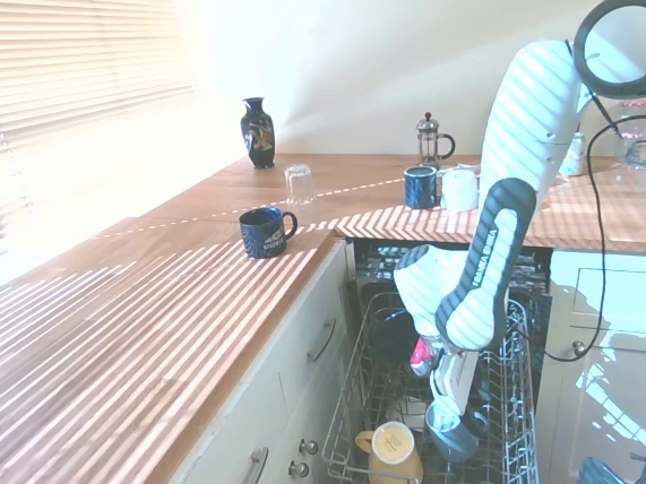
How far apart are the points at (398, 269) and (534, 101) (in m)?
0.330
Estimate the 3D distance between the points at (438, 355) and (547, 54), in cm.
47.7
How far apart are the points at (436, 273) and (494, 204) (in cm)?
18.9
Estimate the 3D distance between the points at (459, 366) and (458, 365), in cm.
0.5
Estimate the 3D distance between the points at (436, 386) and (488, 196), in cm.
32.2
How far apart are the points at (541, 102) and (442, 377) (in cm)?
43.9
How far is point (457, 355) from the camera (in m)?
0.758
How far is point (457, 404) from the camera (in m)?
0.713
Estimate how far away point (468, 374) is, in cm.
77.7
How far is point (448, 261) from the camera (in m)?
0.712
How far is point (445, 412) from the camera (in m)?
0.723
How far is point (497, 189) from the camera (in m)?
0.567
